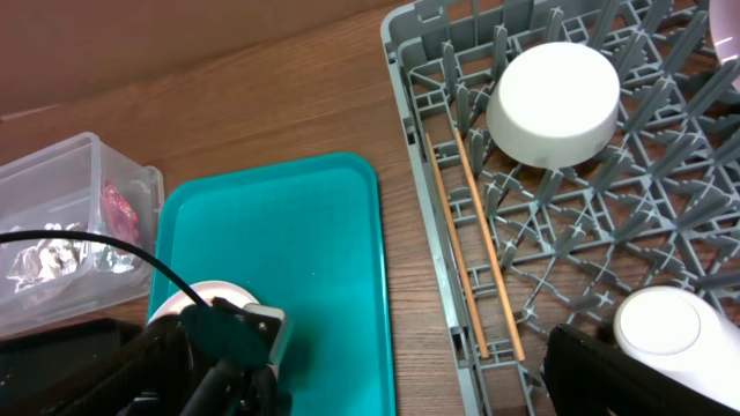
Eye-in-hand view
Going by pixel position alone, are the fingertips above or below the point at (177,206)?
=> Below.
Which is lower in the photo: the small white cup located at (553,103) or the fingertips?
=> The fingertips.
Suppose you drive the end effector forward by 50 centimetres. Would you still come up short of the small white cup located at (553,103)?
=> No.
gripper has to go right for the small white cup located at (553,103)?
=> Yes.
